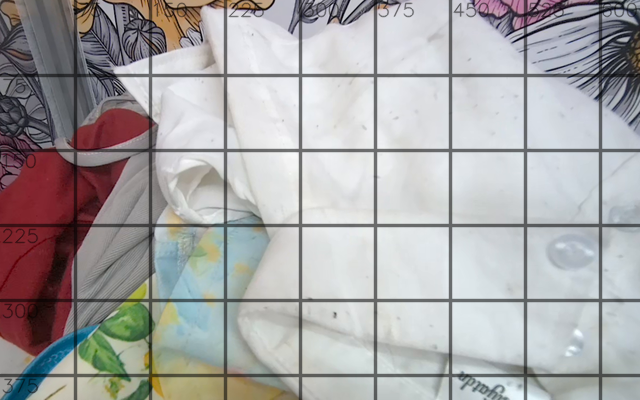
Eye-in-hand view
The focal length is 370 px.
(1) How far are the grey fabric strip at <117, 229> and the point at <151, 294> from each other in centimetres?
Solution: roughly 5.1 centimetres
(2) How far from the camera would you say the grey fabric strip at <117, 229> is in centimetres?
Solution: roughly 18.2 centimetres
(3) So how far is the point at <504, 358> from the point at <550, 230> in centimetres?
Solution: roughly 4.4 centimetres
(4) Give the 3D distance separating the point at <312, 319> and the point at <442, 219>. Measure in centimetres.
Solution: roughly 6.3 centimetres
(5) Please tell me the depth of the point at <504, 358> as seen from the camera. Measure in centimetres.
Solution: roughly 13.6 centimetres
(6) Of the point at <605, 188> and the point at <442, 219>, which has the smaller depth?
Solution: the point at <442, 219>
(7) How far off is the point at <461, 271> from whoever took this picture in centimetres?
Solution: roughly 14.3 centimetres
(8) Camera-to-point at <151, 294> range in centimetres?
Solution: roughly 15.3 centimetres
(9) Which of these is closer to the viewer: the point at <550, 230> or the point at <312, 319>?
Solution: the point at <312, 319>
